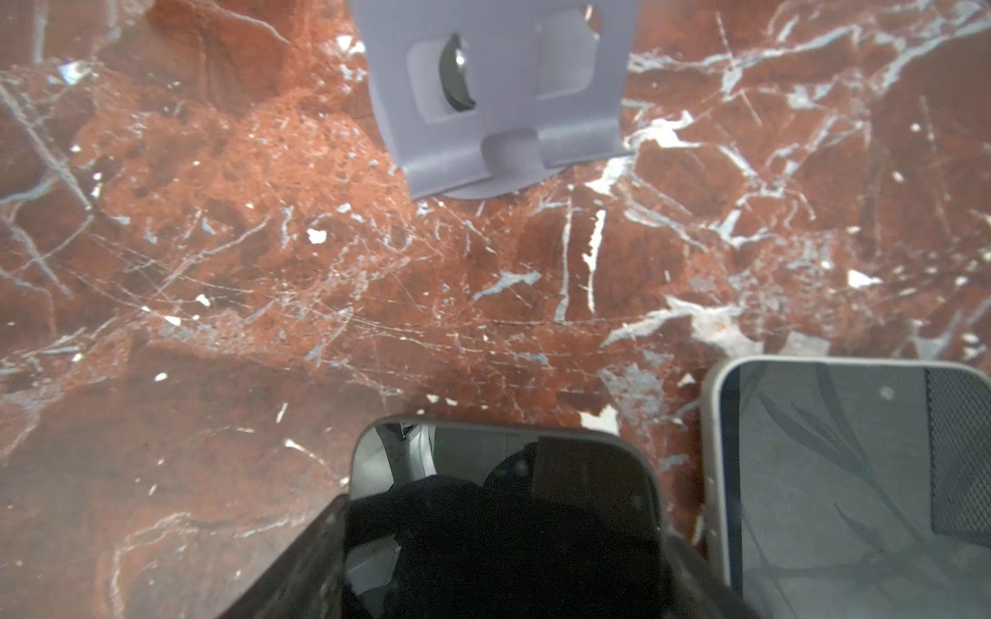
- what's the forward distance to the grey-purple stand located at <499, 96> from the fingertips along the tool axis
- Around 1.3 in forward.
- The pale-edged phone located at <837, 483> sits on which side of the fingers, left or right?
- My answer: right.
